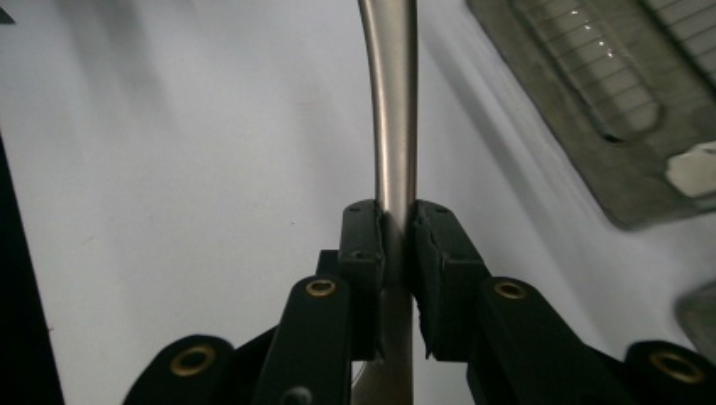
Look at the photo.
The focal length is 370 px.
estimated depth of the point at (22, 343) (centimeters) = 17.8
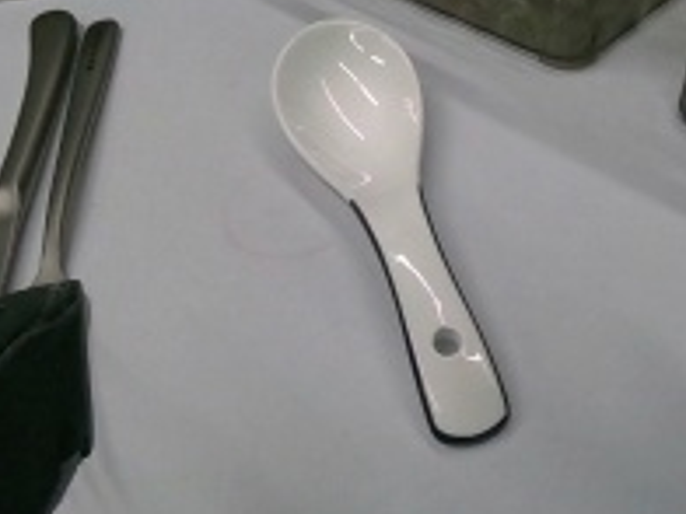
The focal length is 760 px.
estimated depth of the point at (257, 145) (centimeters) = 23.2
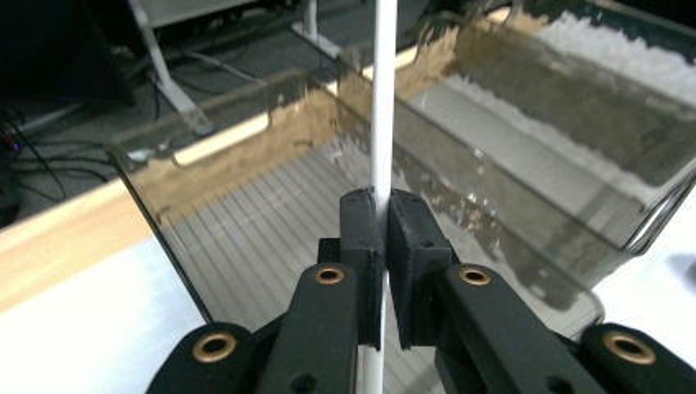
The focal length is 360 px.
estimated depth of the point at (235, 284) (centimeters) = 24.9
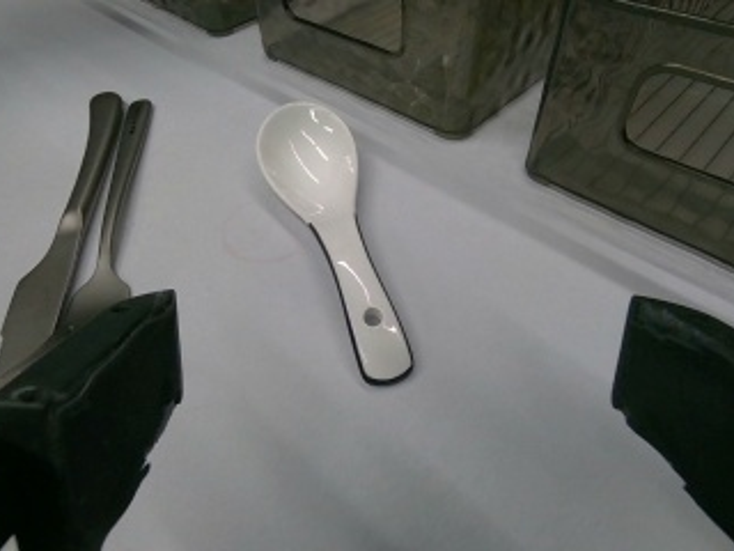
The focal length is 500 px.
estimated depth of the point at (634, 129) (centimeters) = 23.9
